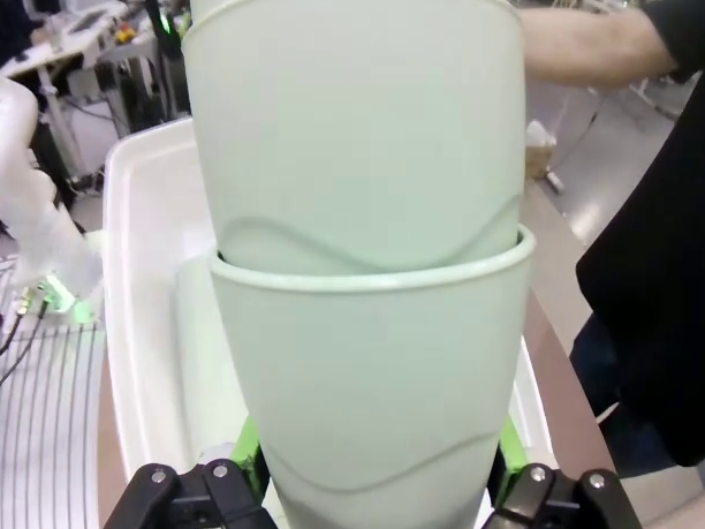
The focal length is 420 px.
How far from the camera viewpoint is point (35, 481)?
45.6cm

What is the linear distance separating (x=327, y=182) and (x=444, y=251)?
23mm

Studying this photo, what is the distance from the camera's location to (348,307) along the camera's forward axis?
0.068 m

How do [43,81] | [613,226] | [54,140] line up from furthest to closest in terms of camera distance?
[54,140] → [43,81] → [613,226]

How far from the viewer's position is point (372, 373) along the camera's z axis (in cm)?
7.2

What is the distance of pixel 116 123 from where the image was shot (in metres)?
1.812

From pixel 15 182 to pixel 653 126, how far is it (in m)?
4.332

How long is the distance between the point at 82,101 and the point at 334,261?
2.393 m

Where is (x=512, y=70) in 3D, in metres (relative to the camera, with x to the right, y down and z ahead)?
(0.029, -0.036, 0.066)

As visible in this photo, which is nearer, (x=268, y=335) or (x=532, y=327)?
(x=268, y=335)

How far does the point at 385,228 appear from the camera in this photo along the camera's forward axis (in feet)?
0.218

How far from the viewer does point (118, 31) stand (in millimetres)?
1630

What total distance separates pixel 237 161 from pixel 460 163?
0.038 meters

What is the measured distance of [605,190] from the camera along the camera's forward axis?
223.0 centimetres

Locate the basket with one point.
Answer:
[145, 292]

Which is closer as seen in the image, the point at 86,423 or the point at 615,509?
the point at 615,509

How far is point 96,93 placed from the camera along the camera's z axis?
1779 millimetres

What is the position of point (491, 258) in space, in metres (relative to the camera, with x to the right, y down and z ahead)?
(0.025, -0.001, 0.072)
